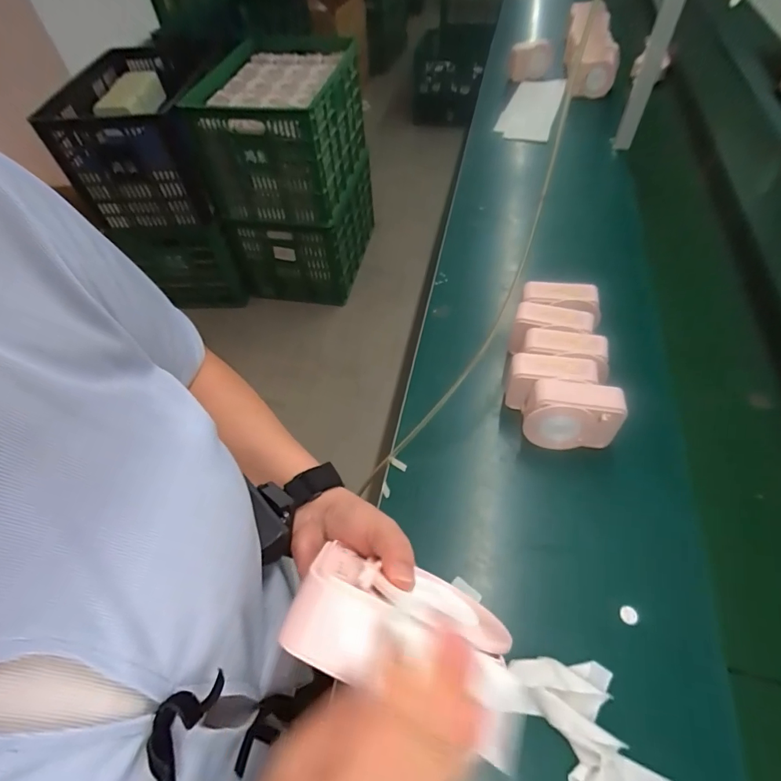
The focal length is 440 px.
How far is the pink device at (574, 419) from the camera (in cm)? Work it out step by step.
Edges: (521, 414), (627, 414)
Actual span ≈ 16.0 cm
Span in the image = 627 - 521 = 106 px
Depth = focal length * actual span / span in the image = 440 * 16.0 / 106 = 66.4 cm
